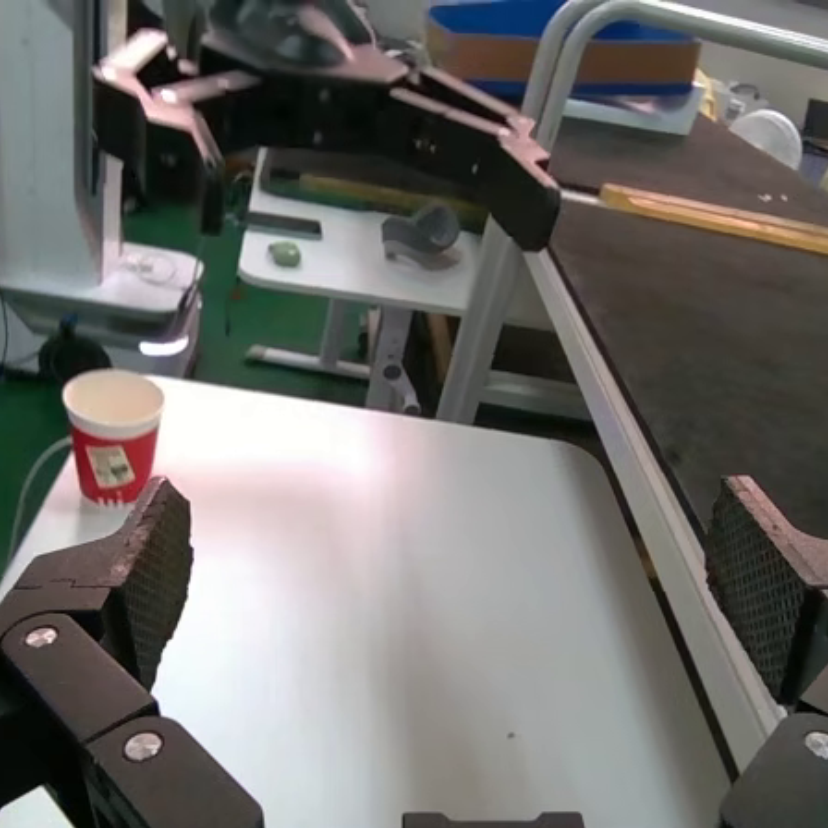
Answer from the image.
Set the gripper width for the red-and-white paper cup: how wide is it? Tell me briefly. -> 74 mm, roughly.
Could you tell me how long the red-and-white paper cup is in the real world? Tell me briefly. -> Best guess, 127 mm.
